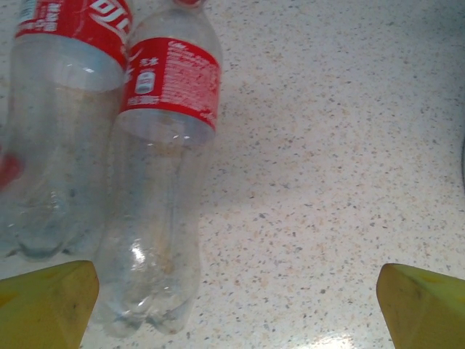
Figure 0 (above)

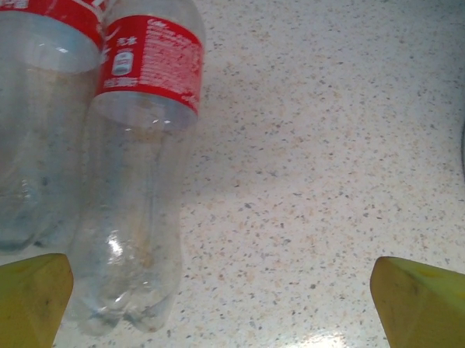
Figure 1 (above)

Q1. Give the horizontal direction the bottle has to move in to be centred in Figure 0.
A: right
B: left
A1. A

